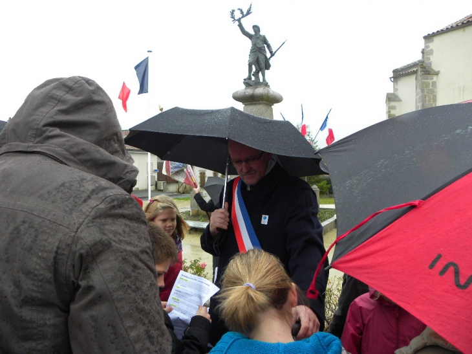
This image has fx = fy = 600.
depth to the man wearing glasses:
2.7 metres
measured depth of the tricolor sash:
2.8 metres
the eyeglasses distance from lens:
2.8 metres
farther of point [275, 208] and point [114, 206]:
Point [275, 208]
